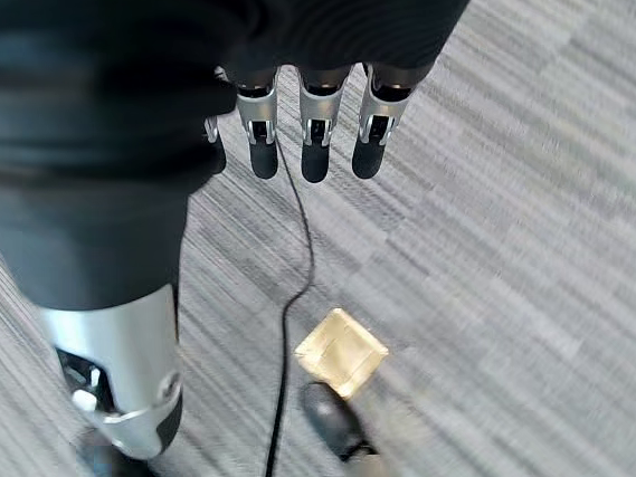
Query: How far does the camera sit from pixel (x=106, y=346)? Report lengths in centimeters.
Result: 5.8
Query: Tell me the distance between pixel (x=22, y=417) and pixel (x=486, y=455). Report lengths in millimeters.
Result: 738
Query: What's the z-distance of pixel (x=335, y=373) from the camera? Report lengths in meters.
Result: 0.561
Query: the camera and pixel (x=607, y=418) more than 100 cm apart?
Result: no
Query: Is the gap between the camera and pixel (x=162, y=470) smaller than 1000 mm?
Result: yes
